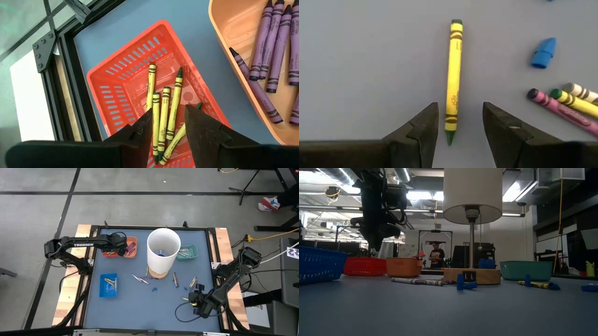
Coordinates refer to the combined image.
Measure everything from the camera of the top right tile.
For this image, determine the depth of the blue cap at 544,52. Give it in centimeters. 11.0cm
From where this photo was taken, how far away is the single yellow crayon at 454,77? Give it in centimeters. 10.9cm
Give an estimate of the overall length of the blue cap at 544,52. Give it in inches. 0.9in
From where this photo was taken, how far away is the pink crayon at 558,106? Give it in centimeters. 11.1cm
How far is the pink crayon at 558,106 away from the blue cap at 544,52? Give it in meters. 0.041m
